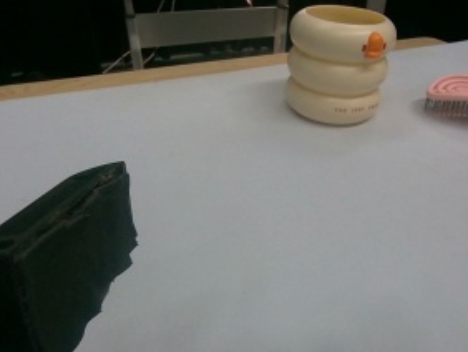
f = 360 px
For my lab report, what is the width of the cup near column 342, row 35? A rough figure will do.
0.10 m.
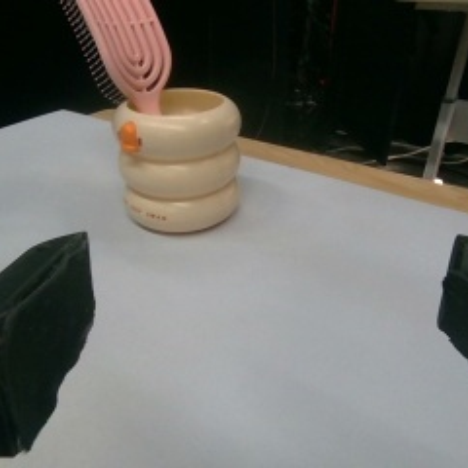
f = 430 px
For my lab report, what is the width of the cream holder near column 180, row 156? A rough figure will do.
0.09 m.
